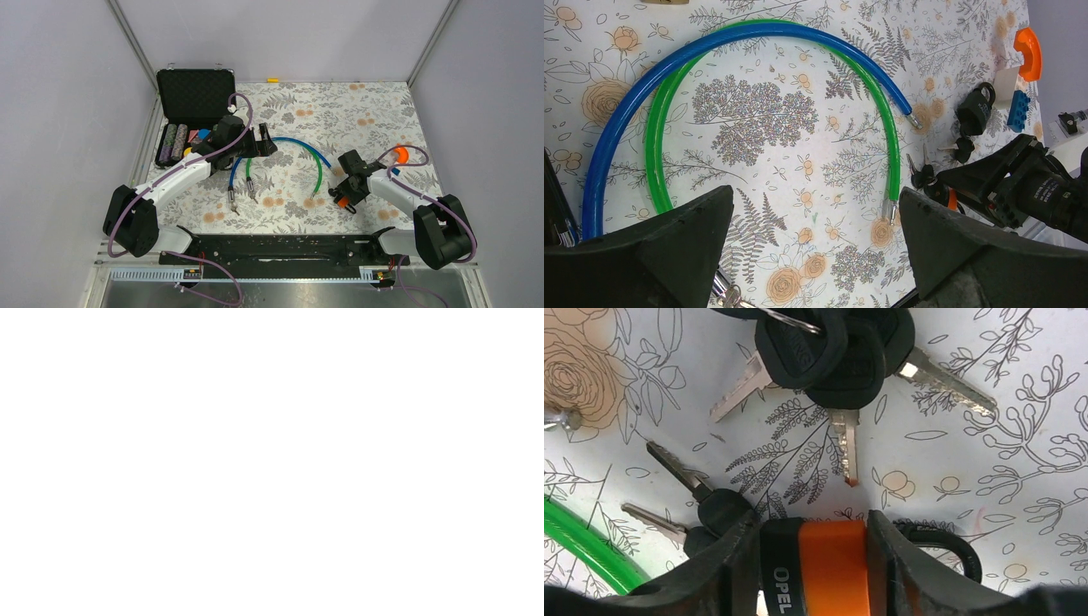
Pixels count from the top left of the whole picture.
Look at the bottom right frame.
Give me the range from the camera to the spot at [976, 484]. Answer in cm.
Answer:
Estimated at 14.0 centimetres.
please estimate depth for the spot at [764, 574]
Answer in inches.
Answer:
About 5.7 inches.
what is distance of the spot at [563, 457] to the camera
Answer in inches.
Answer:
Around 6.2 inches.
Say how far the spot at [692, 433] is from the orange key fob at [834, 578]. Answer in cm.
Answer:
My estimate is 7.7 centimetres.
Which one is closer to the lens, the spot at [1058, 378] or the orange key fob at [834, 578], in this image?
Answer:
The spot at [1058, 378] is the nearer one.
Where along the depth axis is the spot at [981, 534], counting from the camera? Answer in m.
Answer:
Looks like 0.151 metres.
